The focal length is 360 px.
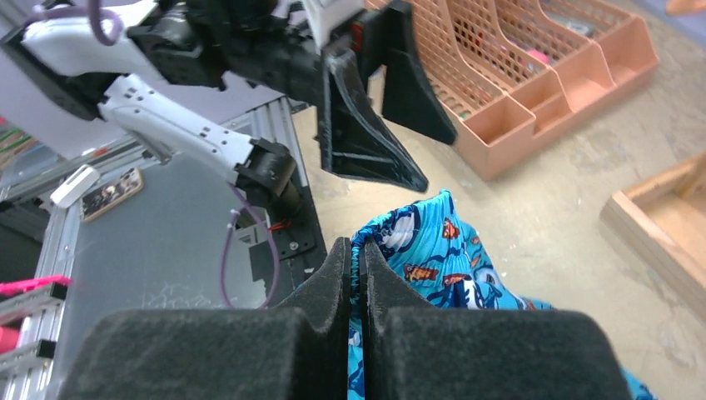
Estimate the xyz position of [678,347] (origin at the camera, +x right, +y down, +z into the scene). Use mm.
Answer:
(358, 159, 401)

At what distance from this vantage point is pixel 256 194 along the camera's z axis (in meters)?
0.535

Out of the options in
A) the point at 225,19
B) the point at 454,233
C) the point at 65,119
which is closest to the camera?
the point at 454,233

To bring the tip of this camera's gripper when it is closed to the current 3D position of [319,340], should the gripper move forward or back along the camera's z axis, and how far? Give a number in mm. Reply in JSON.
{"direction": "back", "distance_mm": 105}

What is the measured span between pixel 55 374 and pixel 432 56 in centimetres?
85.7

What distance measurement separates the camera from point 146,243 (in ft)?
2.271

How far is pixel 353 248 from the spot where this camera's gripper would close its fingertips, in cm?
2.2

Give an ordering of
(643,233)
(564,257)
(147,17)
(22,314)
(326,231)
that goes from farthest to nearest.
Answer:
(22,314) → (326,231) → (564,257) → (643,233) → (147,17)

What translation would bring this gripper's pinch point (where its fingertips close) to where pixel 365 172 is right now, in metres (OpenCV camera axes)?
(0.006, -0.043, 0.146)

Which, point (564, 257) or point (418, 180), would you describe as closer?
point (418, 180)

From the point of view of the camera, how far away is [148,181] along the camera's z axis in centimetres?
78.8

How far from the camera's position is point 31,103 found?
82.7 centimetres

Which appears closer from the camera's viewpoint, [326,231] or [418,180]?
[418,180]

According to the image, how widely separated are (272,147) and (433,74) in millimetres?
371

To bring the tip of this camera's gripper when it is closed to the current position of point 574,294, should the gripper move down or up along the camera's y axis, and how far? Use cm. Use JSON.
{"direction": "down", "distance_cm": 9.8}

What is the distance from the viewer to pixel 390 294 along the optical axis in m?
0.085

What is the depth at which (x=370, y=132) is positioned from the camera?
258 millimetres

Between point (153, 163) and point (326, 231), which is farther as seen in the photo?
point (153, 163)

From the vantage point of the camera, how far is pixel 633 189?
0.451 metres

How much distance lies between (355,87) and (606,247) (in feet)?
1.391

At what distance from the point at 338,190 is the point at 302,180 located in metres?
0.079

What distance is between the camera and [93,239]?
739 mm

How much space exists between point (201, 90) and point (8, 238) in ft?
2.731

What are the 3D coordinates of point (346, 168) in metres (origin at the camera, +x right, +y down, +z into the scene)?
(-0.011, -0.031, 0.298)

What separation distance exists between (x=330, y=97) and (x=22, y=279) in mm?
1233

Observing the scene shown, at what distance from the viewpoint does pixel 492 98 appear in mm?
580

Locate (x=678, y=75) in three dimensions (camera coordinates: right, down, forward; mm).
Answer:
(516, -211, 578)
